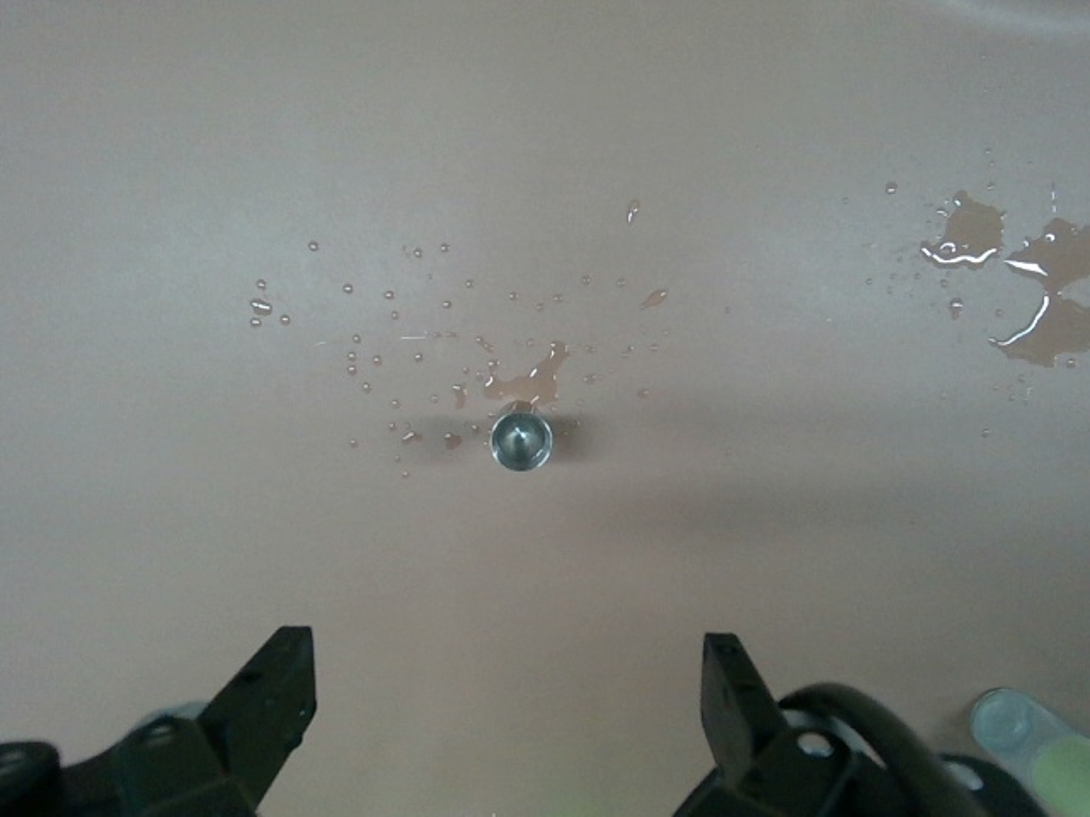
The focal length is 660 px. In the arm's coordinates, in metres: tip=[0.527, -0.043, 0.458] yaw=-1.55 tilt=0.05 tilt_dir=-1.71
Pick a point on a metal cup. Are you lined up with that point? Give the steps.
Metal cup: pixel (520, 433)
Where the gripper would land: (514, 452)
Error right in the picture: about 0.004 m
Error up in the picture: about 0.015 m
Picture right, in the arm's axes = (cos(yaw), sin(yaw)) = (cos(-1.55), sin(-1.55)) = (0.021, -1.000)
Picture up, in the arm's axes = (-sin(yaw), cos(yaw)) = (1.000, 0.021)
Move = error right * picture right + error up * picture up = 0.004 * (0.021, -1.000) + 0.015 * (1.000, 0.021) = (0.015, -0.004) m
Goal = tip + move = (0.527, -0.043) + (0.015, -0.004) = (0.542, -0.047) m
Length of the move = sqrt(0.015^2 + (-0.004)^2) = 0.016 m
Lined up (within 0.02 m)? 0.016 < 0.02, so yes
